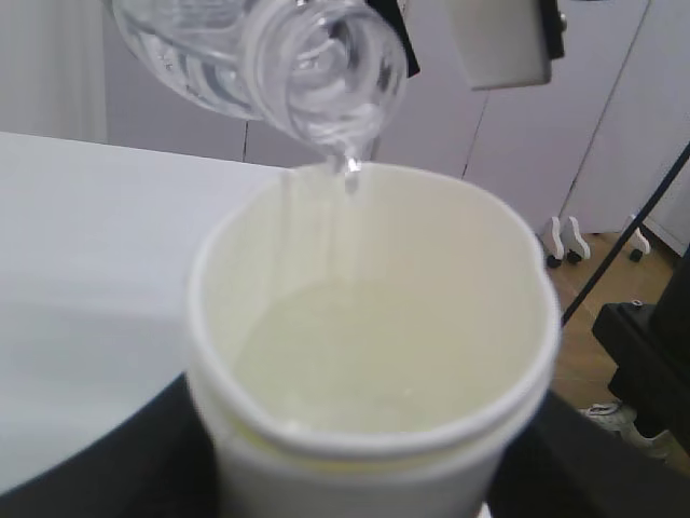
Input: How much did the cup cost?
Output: Can't tell from the photo.
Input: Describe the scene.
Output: A white cup is held close to the camera, with the mouth of a clear, tilted bottle just above it. Behind them is a white tabletop, with pale panels and a brown floor further back.
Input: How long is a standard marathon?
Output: A standard marathon is about 42.2 kilometres long.
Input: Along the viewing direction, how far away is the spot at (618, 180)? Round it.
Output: Estimated at 2.3 m.
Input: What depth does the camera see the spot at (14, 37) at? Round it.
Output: It's about 1.0 m away.
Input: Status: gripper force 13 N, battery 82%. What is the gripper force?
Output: 13 N
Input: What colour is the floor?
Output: Brown
